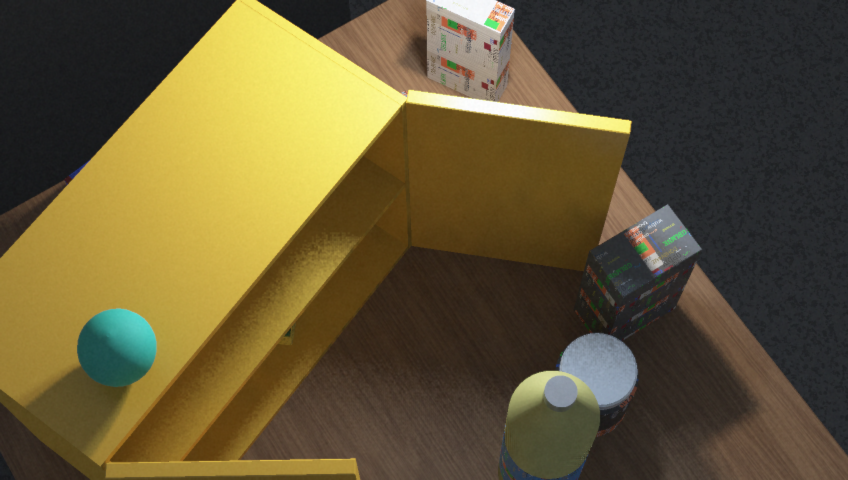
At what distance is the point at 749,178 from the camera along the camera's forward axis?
2631mm

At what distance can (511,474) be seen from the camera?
56.30 inches

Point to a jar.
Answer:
[603,374]

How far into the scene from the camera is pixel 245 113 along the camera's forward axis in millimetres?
1308

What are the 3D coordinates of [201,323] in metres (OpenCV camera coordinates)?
(-0.197, 0.074, 1.226)

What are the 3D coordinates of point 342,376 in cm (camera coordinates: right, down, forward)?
(-9.3, 15.6, 157.9)

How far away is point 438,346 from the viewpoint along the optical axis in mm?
1592

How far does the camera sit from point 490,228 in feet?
5.094

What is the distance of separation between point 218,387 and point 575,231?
427 mm

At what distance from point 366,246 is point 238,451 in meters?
0.283

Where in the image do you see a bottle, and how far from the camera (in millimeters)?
[548,428], 1278 millimeters

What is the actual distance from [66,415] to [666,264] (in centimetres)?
62.3

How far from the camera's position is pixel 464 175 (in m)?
1.437

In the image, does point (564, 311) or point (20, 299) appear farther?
point (564, 311)

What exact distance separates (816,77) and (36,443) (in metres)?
1.763

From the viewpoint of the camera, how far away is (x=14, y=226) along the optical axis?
1655 mm

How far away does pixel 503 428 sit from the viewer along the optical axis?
5.097ft

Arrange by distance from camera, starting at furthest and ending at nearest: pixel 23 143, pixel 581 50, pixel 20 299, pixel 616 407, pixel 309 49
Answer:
pixel 581 50
pixel 23 143
pixel 616 407
pixel 309 49
pixel 20 299

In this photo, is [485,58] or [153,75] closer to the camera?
[485,58]
